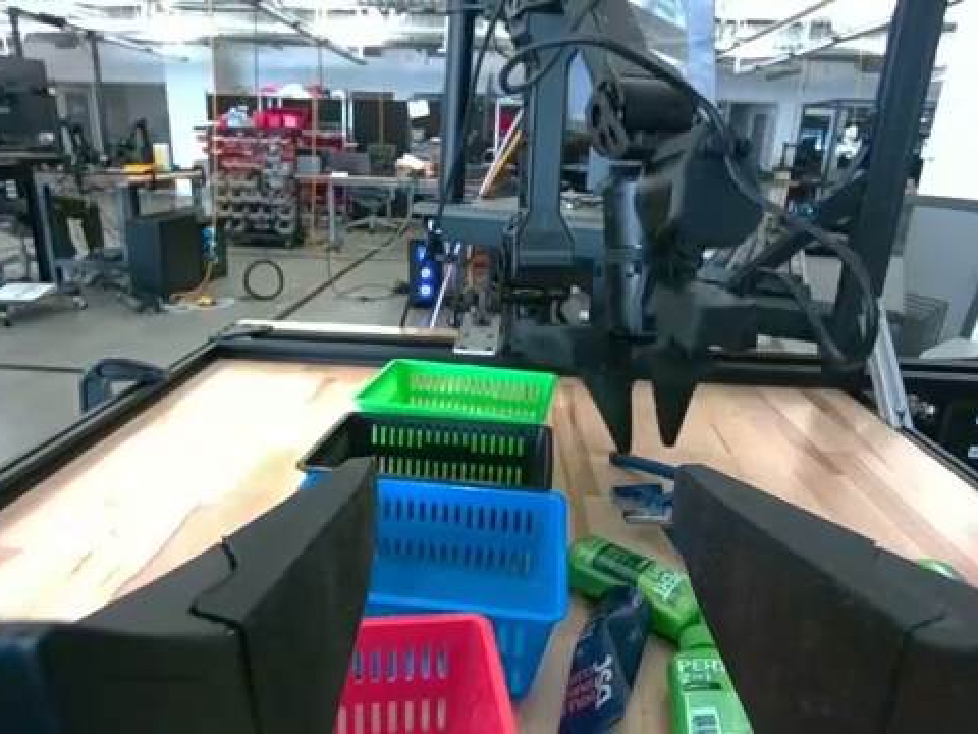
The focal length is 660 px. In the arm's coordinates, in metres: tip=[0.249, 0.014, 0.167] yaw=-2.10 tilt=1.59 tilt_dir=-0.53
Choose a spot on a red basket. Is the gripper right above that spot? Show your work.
Red basket: at (424, 684)
Going straight down, the gripper lands: below the image
Gap right in the image: about -0.024 m
Gap up in the image: about 0.147 m
Image right, in the arm's axes = (cos(yaw), sin(yaw)) = (cos(-2.10), sin(-2.10)) = (-0.505, -0.863)
Image up, in the arm's axes = (-sin(yaw), cos(yaw)) = (0.863, -0.505)
Move = gap right * image right + gap up * image up = -0.024 * (-0.505, -0.863) + 0.147 * (0.863, -0.505) = (0.139, -0.054) m
Goal = tip + move = (0.249, 0.014) + (0.139, -0.054) = (0.388, -0.040) m
Length of the move = sqrt(0.139^2 + (-0.054)^2) = 0.149 m
Lined up (within 0.02 m)? 0.149 >= 0.02, so no
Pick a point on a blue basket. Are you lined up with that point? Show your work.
Blue basket: at (469, 541)
Going straight down, the gripper lands: below the image
Gap right in the image: about -0.002 m
Gap up in the image: about 0.300 m
Image right, in the arm's axes = (cos(yaw), sin(yaw)) = (cos(-2.10), sin(-2.10)) = (-0.505, -0.863)
Image up, in the arm's axes = (-sin(yaw), cos(yaw)) = (0.863, -0.505)
Move = gap right * image right + gap up * image up = -0.002 * (-0.505, -0.863) + 0.300 * (0.863, -0.505) = (0.260, -0.150) m
Goal = tip + move = (0.249, 0.014) + (0.260, -0.150) = (0.509, -0.136) m
Length of the move = sqrt(0.260^2 + (-0.150)^2) = 0.300 m
Lined up (within 0.02 m)? 0.300 >= 0.02, so no
